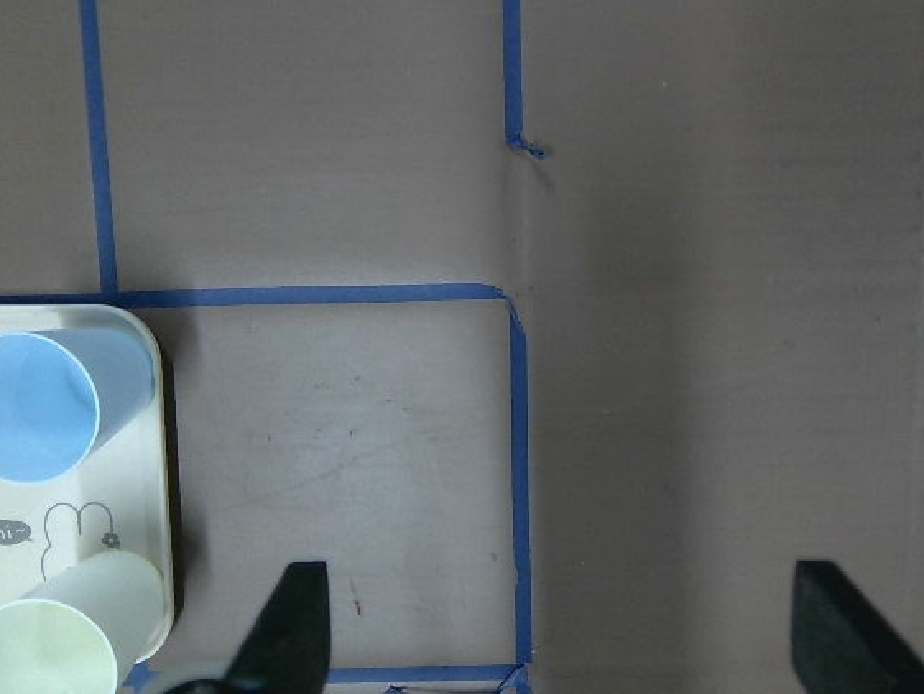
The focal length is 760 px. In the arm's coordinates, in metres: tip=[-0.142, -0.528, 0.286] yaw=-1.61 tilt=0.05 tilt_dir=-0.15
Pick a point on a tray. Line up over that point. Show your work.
Tray: pixel (41, 528)
Where the gripper would land: (531, 367)
Offset right in the image ≈ -0.302 m
Offset up in the image ≈ -0.096 m
Image right, in the arm's axes = (cos(yaw), sin(yaw)) = (cos(-1.61), sin(-1.61)) = (-0.039, -0.999)
Image up, in the arm's axes = (-sin(yaw), cos(yaw)) = (0.999, -0.039)
Move = offset right × image right + offset up × image up = -0.302 × (-0.039, -0.999) + (-0.096) × (0.999, -0.039) = (-0.084, 0.305) m
New position = tip + move = (-0.142, -0.528) + (-0.084, 0.305) = (-0.226, -0.223) m
Distance to move = √((-0.084)² + 0.305²) = 0.316 m
Lined up before moving (within 0.02 m)? 0.316 ≥ 0.02, so no
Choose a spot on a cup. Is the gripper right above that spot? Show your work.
Cup: pixel (61, 390)
Where the gripper would land: (531, 367)
Offset right in the image ≈ -0.276 m
Offset up in the image ≈ -0.008 m
Image right, in the arm's axes = (cos(yaw), sin(yaw)) = (cos(-1.61), sin(-1.61)) = (-0.039, -0.999)
Image up, in the arm's axes = (-sin(yaw), cos(yaw)) = (0.999, -0.039)
Move = offset right × image right + offset up × image up = -0.276 × (-0.039, -0.999) + (-0.008) × (0.999, -0.039) = (0.003, 0.276) m
New position = tip + move = (-0.142, -0.528) + (0.003, 0.276) = (-0.139, -0.252) m
Distance to move = √(0.003² + 0.276²) = 0.276 m
Lined up (within 0.02 m)? 0.276 ≥ 0.02, so no
